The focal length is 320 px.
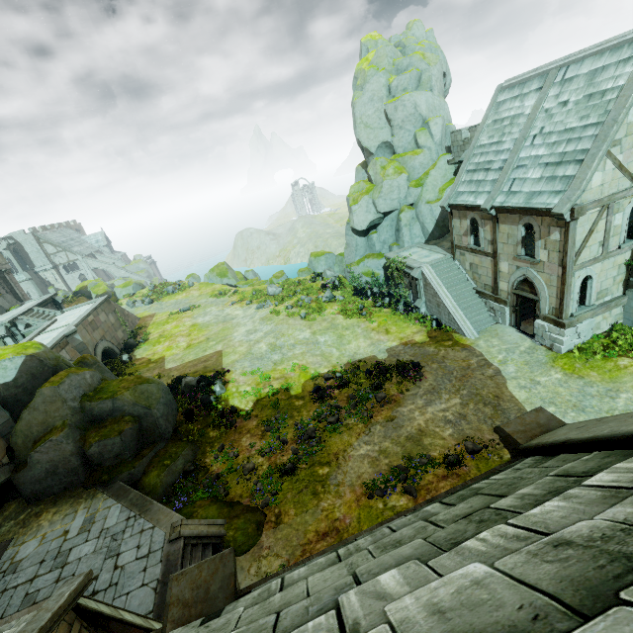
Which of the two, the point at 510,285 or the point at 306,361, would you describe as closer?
the point at 510,285

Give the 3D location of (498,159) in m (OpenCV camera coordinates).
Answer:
(10.48, -9.00, 18.17)

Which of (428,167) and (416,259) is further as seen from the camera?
(428,167)

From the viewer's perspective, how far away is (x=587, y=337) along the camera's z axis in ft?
54.9

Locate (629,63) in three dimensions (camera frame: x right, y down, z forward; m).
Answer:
(12.86, -10.38, 13.00)

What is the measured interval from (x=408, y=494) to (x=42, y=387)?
1776 centimetres

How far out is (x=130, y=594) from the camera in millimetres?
10664

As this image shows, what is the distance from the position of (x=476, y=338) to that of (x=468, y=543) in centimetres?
1965

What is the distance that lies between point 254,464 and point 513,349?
1549 cm

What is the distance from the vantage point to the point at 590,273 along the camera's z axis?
51.3ft

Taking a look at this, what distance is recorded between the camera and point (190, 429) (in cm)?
1828

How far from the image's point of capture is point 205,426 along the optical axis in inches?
721

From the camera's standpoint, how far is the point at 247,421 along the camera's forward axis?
60.2 ft

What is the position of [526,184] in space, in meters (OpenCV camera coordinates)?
(10.70, -6.72, 16.11)

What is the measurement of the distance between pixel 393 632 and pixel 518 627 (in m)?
0.69

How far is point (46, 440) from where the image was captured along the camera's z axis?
1512 cm

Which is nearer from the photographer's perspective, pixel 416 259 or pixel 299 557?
pixel 299 557

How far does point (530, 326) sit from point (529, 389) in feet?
18.0

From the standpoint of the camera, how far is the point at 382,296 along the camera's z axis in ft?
91.7

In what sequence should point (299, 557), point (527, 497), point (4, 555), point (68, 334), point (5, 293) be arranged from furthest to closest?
point (5, 293)
point (68, 334)
point (4, 555)
point (299, 557)
point (527, 497)

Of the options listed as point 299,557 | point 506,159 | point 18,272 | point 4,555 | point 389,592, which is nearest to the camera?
point 389,592

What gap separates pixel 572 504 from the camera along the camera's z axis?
229 centimetres

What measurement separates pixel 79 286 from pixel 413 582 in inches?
2455
